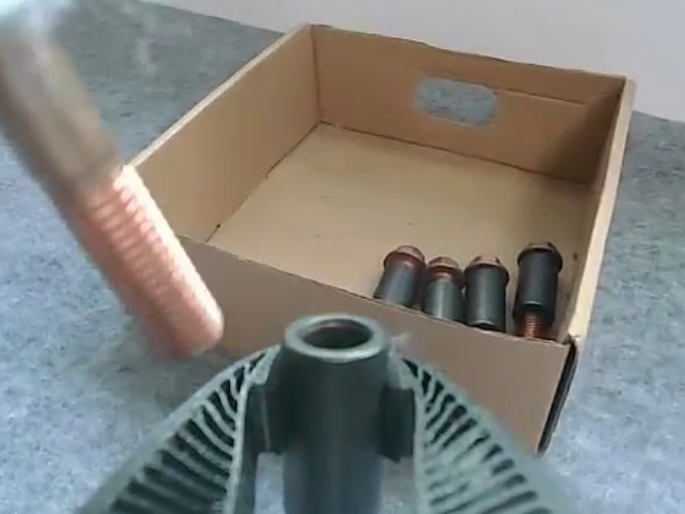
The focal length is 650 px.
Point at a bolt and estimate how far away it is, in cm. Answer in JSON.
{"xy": [540, 259], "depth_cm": 28.7}
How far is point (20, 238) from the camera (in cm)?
33.5
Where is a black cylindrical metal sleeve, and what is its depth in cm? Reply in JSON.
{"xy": [335, 355], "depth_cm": 10.4}
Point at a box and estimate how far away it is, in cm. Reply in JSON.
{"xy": [322, 159], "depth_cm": 37.6}
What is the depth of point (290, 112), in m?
0.364
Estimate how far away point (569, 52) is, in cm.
41.8
